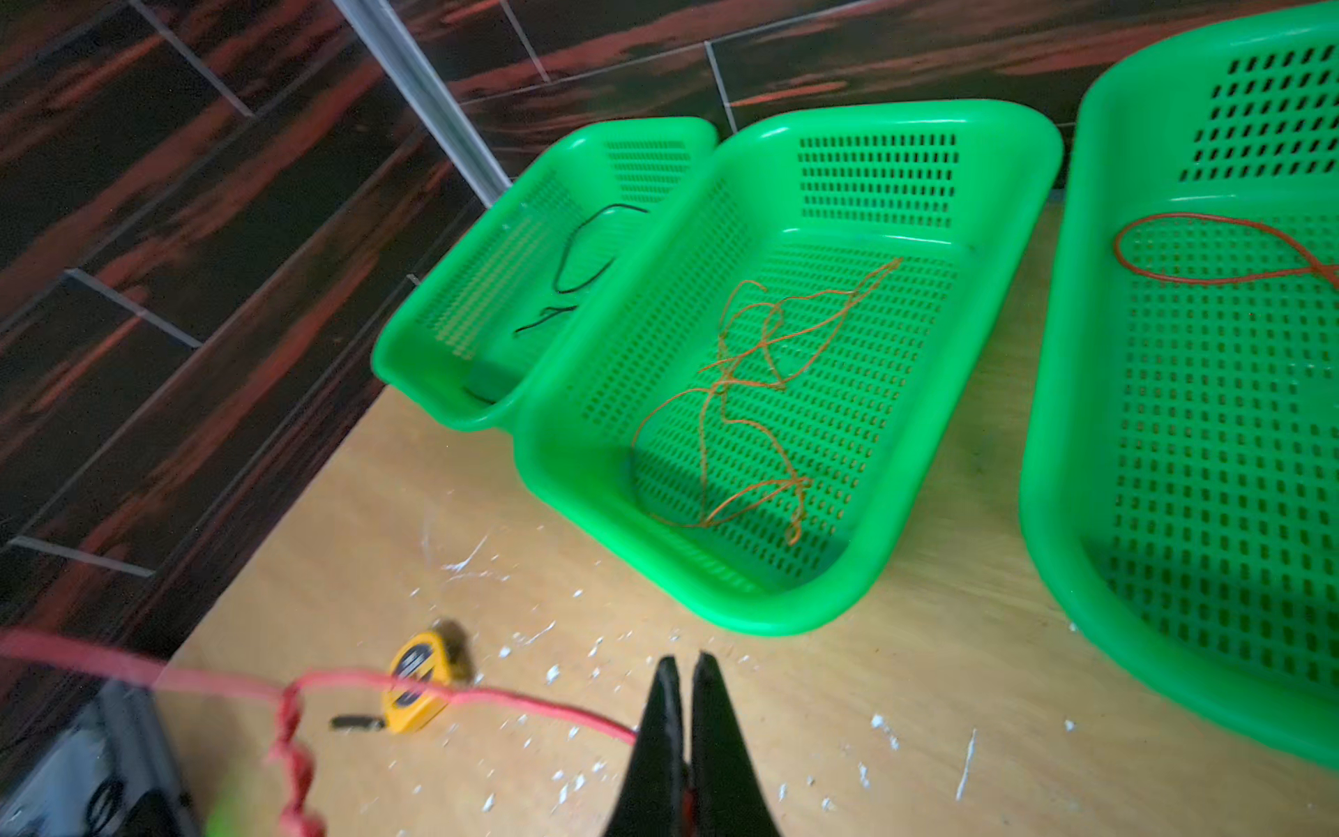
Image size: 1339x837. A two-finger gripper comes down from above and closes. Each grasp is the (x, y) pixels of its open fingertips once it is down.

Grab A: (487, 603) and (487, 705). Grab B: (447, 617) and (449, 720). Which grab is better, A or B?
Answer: B

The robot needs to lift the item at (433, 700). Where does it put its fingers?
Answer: [[433, 737], [446, 619]]

